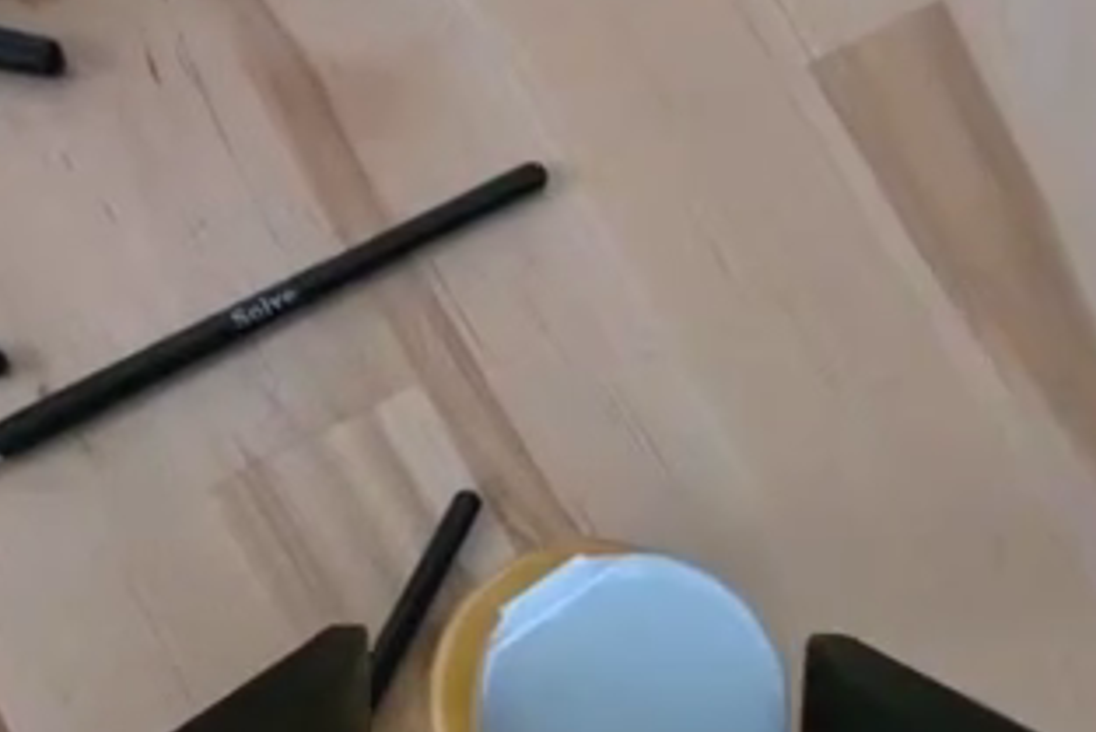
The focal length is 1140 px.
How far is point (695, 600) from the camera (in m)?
0.098
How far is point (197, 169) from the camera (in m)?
0.202
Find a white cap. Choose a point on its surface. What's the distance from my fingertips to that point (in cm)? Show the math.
Where the fingertips would meet: pixel (595, 705), depth: about 11.0 cm
White cap: pixel (628, 709), depth: about 9.6 cm
Forward = object depth - fingertip depth = 9.6 - 11.0 = -1.4 cm
Right of the fingertips: about 0.2 cm
Down from the fingertips: about -0.2 cm
Straight-line distance = sqrt(forward^2 + right^2 + down^2) = sqrt((-1.4)^2 + 0.2^2 + (-0.2)^2) = 1.4 cm
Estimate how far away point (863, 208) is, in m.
0.211
